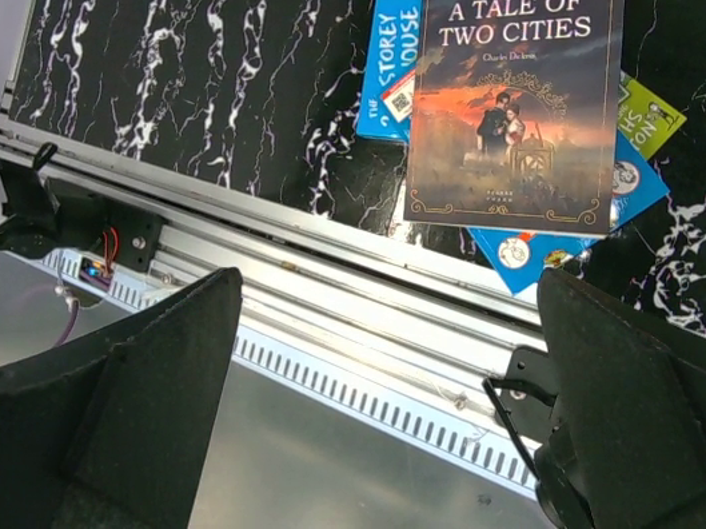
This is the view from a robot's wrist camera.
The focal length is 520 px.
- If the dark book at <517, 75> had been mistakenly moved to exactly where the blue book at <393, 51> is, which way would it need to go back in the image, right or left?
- Right.
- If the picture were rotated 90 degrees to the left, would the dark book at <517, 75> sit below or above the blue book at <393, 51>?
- Above.
